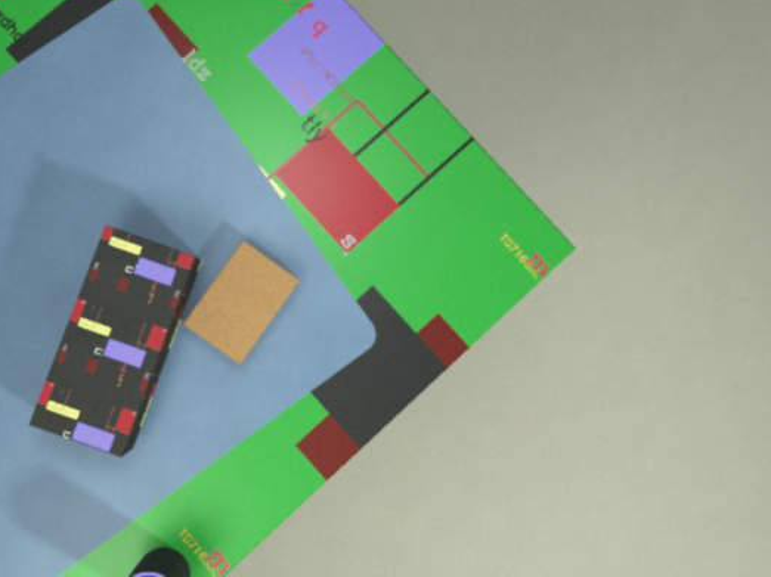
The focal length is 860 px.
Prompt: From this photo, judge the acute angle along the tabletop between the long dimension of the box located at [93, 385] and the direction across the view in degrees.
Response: 71 deg.

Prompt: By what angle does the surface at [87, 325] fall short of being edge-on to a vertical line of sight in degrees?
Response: 90 deg.

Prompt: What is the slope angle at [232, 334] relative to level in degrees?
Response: 0 deg.

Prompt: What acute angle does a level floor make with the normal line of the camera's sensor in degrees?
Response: 84 deg.

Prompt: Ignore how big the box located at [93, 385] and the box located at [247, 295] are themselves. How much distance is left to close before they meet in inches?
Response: 0.2 inches.

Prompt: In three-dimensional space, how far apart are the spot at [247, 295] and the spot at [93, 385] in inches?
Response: 6.0 inches.

